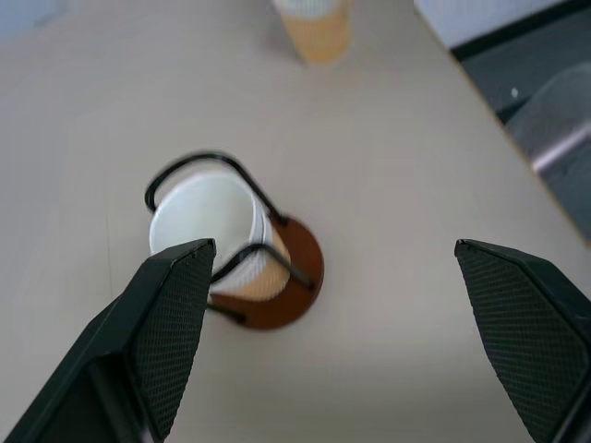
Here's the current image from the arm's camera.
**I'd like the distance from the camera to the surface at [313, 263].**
0.304 m.

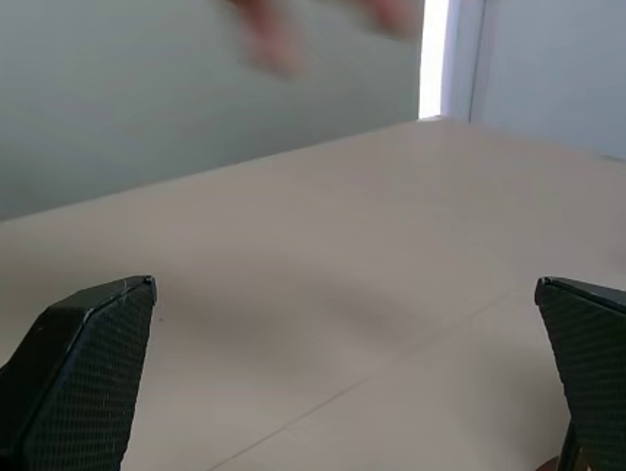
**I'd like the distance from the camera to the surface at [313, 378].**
0.366 m.

